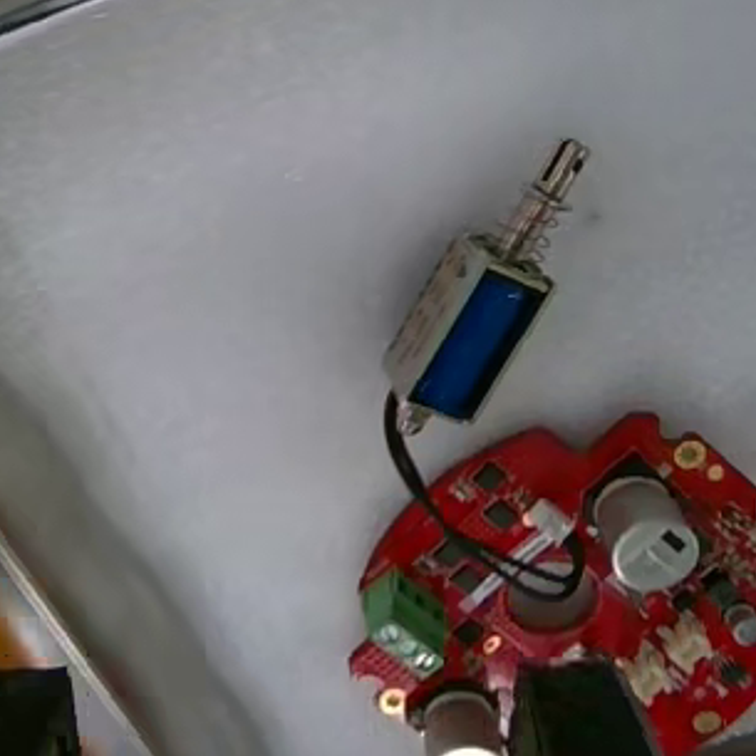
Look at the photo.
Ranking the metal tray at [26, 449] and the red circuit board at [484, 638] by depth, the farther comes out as the red circuit board.
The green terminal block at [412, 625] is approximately 2 cm in width.
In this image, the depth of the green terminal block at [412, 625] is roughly 19 cm.
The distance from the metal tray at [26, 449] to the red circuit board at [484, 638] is 10 cm.
